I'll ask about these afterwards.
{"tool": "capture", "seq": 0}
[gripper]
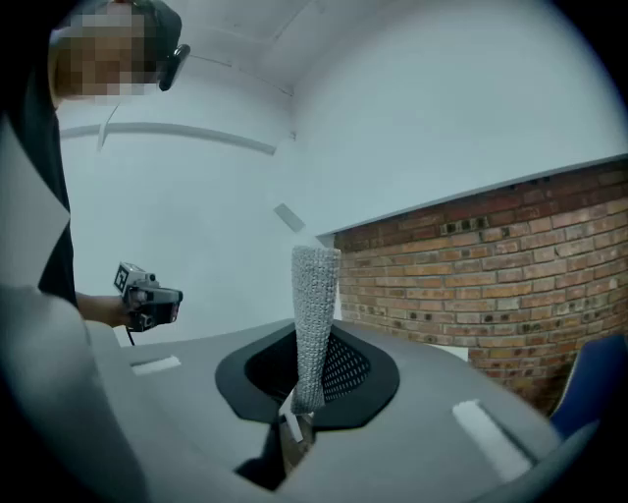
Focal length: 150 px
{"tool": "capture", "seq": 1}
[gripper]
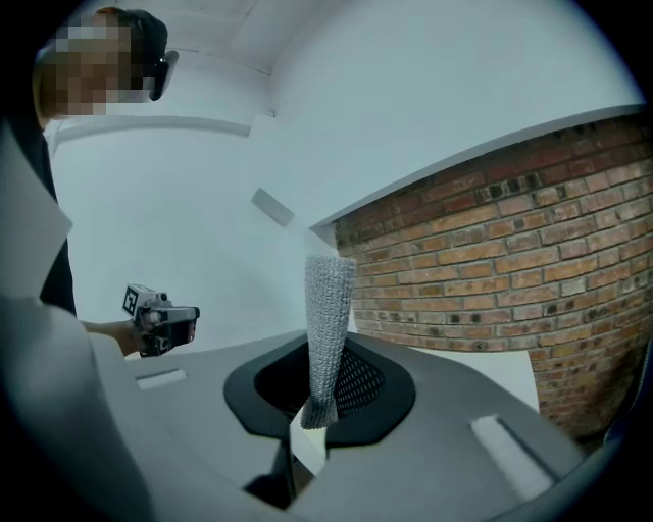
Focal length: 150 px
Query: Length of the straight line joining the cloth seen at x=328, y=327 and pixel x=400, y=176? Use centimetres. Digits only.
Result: 49.0
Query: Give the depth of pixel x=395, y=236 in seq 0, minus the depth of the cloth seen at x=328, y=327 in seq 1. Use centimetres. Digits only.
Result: 65.4
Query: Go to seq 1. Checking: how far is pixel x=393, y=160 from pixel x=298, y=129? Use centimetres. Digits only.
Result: 60.3
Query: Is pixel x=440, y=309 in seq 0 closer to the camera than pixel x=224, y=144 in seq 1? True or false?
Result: true
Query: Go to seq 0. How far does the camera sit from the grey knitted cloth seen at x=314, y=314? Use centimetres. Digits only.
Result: 7.2
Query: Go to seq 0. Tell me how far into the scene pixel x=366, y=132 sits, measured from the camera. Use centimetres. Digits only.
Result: 63.9
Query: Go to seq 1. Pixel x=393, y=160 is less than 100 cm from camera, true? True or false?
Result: true
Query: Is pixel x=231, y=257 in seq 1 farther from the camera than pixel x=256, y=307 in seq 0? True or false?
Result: false
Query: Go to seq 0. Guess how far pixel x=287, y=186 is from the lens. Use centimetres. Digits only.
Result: 105.2
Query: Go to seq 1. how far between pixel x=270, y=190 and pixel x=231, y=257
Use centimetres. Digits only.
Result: 37.6
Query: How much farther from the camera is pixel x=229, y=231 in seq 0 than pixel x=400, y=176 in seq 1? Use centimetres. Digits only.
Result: 37.4
